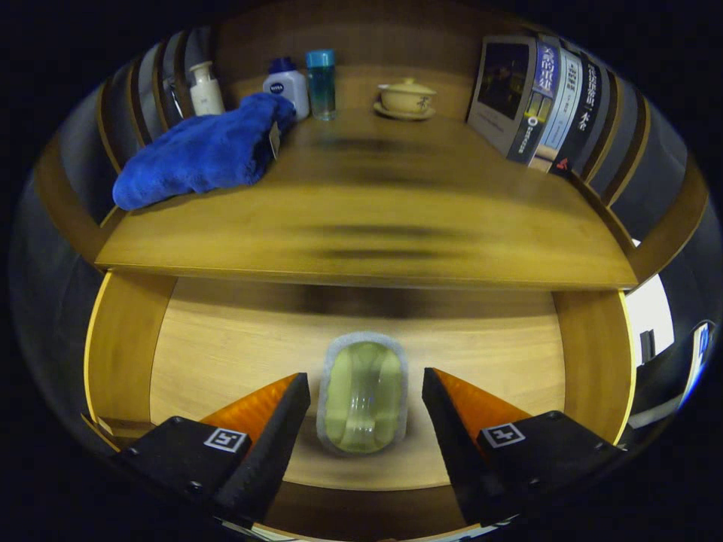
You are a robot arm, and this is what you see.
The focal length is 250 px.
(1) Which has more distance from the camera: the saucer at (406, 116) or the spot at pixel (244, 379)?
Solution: saucer at (406, 116)
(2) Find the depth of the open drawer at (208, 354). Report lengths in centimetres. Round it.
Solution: 22
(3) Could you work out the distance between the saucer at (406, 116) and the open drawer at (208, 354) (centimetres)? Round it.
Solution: 42
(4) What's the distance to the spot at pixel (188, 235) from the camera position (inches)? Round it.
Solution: 6
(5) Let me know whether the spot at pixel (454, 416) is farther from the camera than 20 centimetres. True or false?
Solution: False.
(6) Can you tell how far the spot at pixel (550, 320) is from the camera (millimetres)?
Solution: 245
